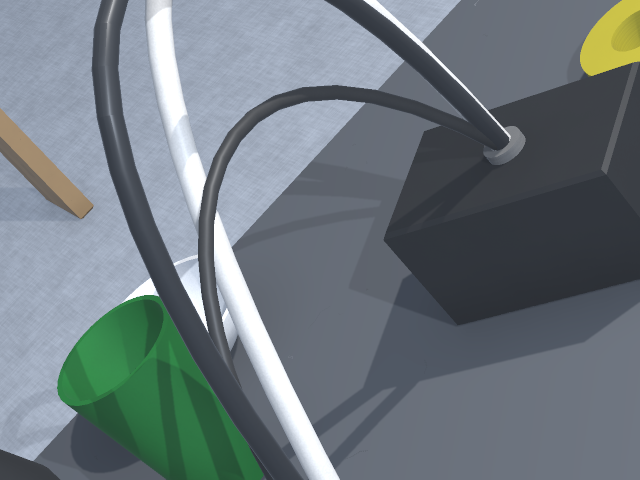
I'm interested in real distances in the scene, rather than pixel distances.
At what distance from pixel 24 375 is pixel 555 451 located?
7.361 ft

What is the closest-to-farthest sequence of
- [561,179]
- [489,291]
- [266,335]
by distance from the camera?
[266,335] < [561,179] < [489,291]

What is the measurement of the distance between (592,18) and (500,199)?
0.231 meters

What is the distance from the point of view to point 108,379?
1.042 meters

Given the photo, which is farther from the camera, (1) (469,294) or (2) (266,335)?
(1) (469,294)

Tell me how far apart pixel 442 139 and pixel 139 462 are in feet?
0.813

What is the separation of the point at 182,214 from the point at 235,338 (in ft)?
6.623

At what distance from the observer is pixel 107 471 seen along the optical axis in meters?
1.131

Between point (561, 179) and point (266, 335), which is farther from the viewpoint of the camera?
point (561, 179)

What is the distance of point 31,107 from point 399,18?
912mm

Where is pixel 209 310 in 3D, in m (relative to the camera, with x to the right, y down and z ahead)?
(-0.042, 0.027, 0.804)

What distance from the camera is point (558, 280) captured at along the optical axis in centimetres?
97.4

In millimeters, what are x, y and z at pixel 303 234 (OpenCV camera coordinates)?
(-9, -3, 1176)

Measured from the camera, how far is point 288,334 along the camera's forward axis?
1.114m

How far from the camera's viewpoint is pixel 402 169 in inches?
45.61

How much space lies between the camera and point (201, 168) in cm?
83.1

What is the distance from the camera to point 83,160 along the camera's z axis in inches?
137.27

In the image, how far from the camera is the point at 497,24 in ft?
3.953

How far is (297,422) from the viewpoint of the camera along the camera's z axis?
0.828 metres

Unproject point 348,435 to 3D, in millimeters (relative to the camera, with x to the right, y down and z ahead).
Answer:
(14, 94, 1016)

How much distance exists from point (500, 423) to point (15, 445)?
208.4cm

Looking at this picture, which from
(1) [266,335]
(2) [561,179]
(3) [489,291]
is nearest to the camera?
(1) [266,335]
